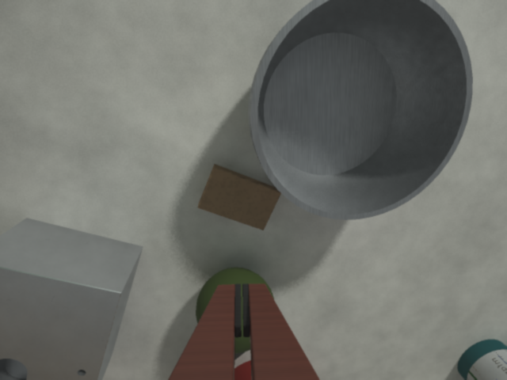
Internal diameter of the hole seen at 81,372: 0.2 inches
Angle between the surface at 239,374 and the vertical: 0 deg
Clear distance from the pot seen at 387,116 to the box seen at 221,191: 0.6 inches
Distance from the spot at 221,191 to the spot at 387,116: 5.8 inches
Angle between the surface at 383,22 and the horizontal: 74 deg
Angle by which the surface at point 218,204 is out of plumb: 90 deg
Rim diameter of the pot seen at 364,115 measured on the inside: 5.2 inches
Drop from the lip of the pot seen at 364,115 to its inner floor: 2.2 inches
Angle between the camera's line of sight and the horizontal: 70 deg
